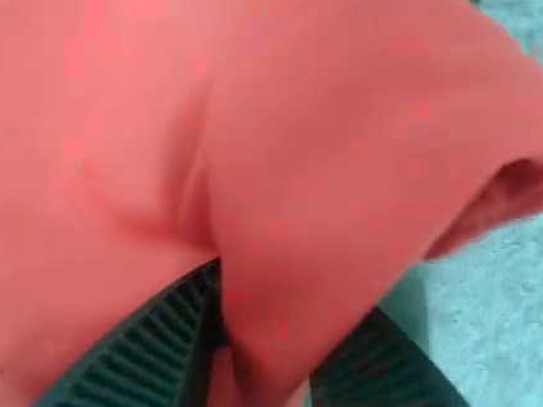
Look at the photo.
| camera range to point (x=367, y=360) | 3.9 inches |
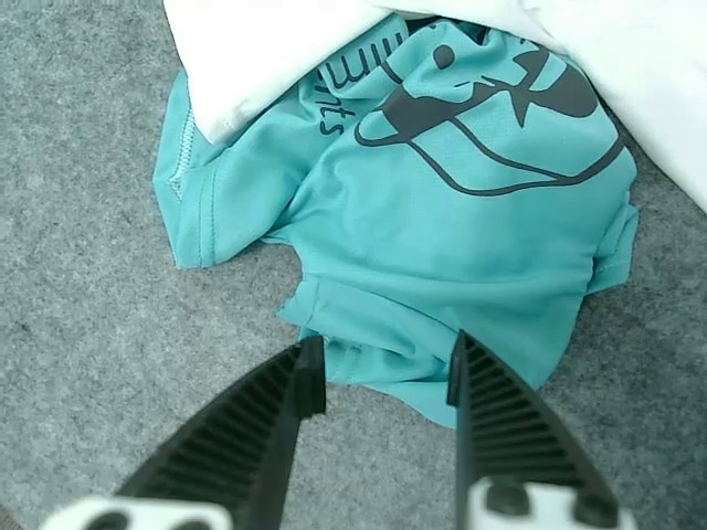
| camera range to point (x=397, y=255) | 9.0 inches |
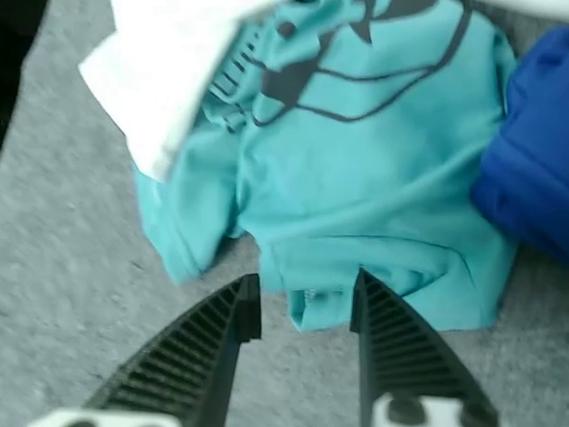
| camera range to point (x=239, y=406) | 9.9 inches |
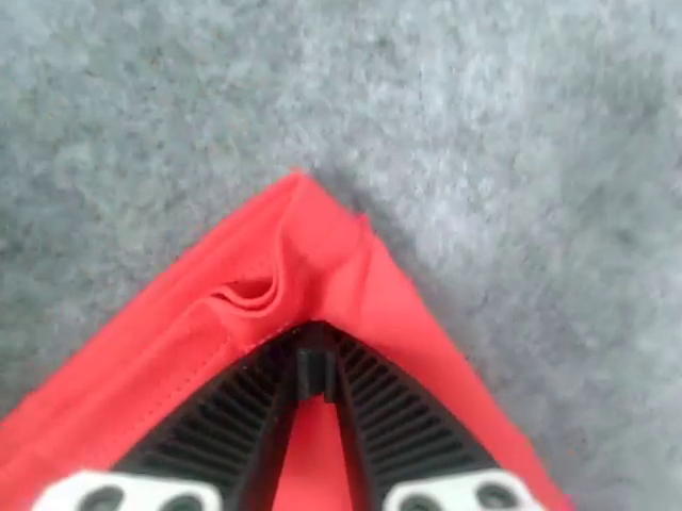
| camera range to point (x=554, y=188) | 4.7 inches |
